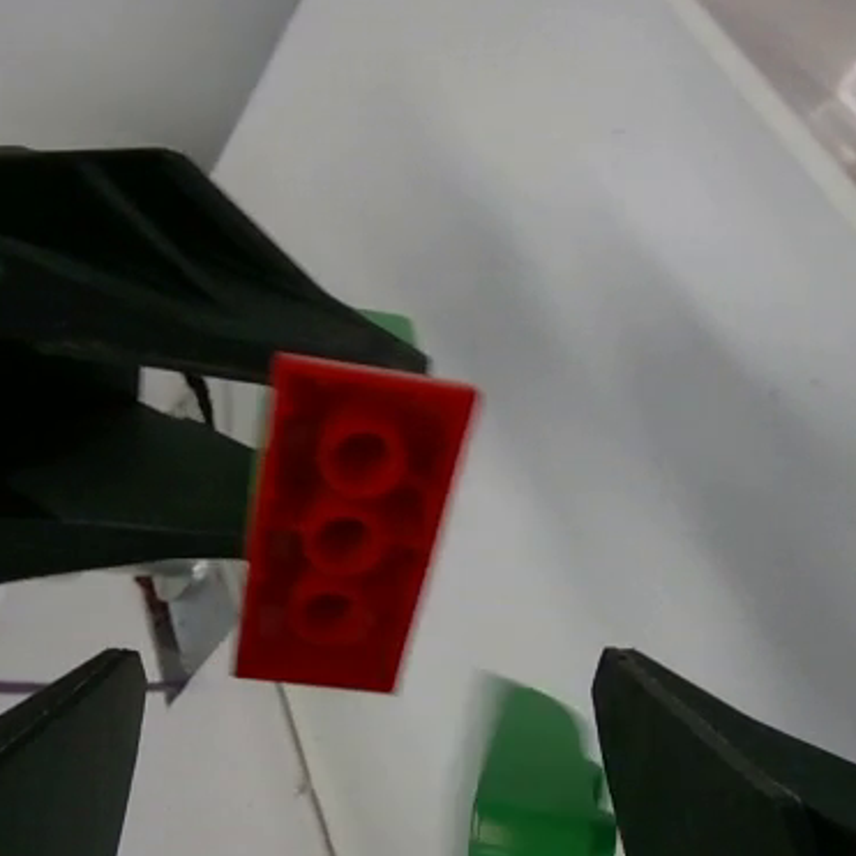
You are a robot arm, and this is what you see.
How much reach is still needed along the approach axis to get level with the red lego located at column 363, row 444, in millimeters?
about 27 mm
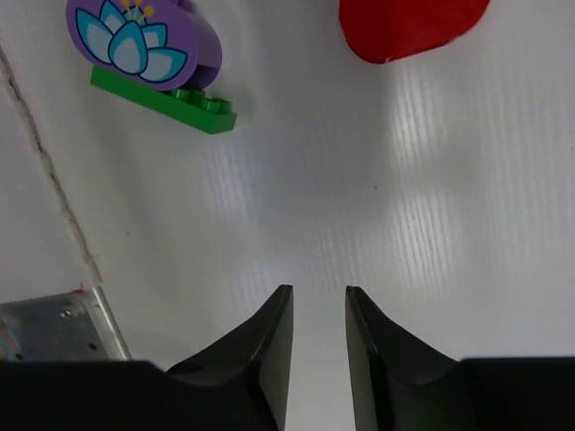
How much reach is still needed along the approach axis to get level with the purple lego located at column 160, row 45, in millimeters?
about 104 mm
